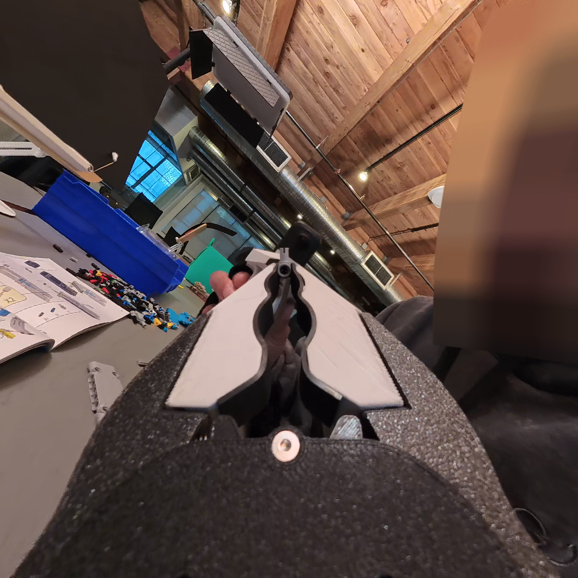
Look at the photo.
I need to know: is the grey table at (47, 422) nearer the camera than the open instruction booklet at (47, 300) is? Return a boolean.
True

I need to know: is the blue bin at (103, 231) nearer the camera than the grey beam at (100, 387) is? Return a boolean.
False

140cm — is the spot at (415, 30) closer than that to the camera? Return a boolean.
False

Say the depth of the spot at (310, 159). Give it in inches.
146.2in

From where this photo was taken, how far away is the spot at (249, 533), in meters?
0.040m

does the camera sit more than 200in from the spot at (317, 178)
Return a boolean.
False

